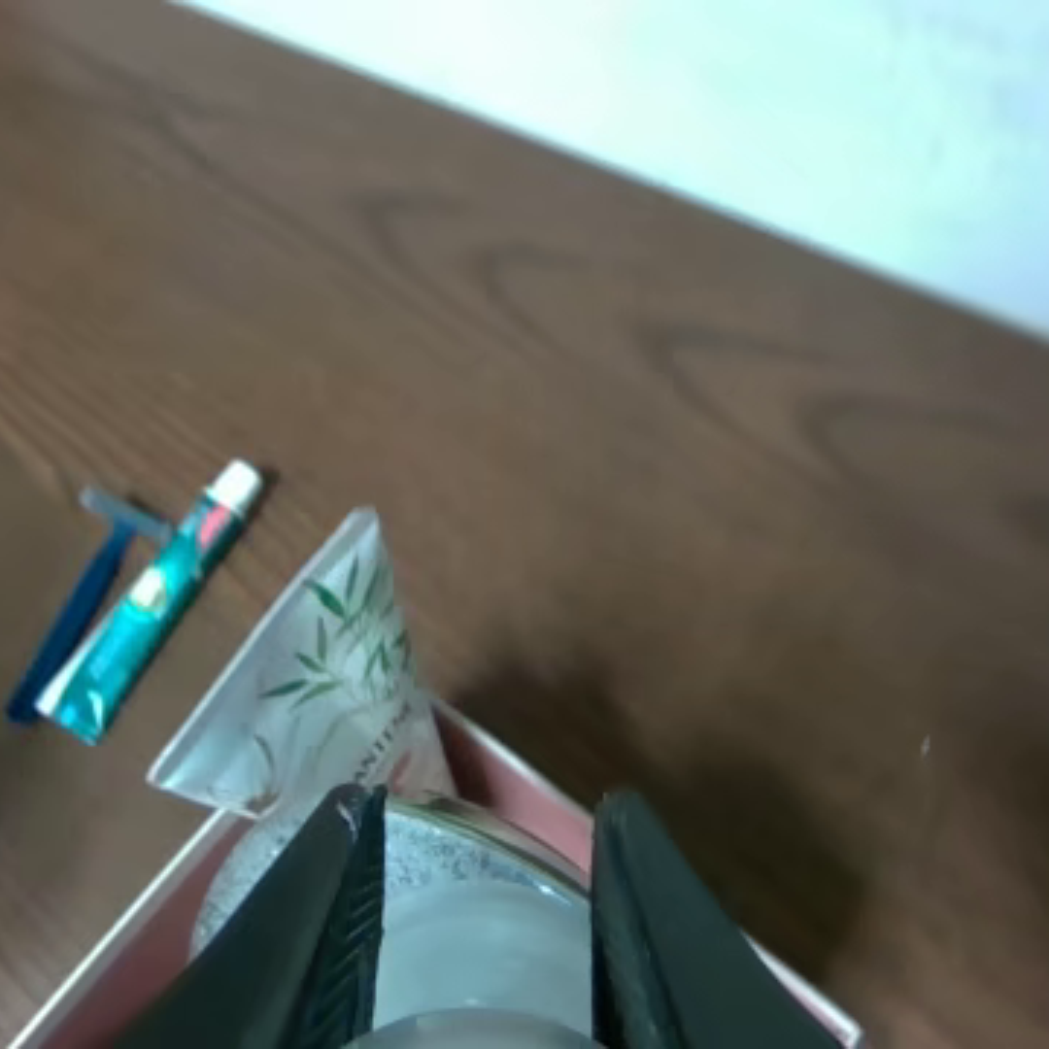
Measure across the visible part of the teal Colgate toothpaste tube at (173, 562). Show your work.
Actual size ≈ 14.2 cm
Endpoints: (64, 724), (240, 464)
Apparent size = sqrt((240 - 64)^2 + (724 - 464)^2) = 314 px
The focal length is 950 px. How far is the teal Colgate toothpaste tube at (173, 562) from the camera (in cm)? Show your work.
Distance from the camera = focal length * actual size / apparent size = 950 * 14.2 / 314 = 43.0 cm
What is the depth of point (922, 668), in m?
0.401
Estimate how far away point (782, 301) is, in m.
0.500
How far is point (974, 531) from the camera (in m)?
0.428
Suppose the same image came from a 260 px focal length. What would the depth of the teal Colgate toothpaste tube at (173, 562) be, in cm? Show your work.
Distance from the camera = focal length * actual size / apparent size = 260 * 14.2 / 314 = 11.8 cm
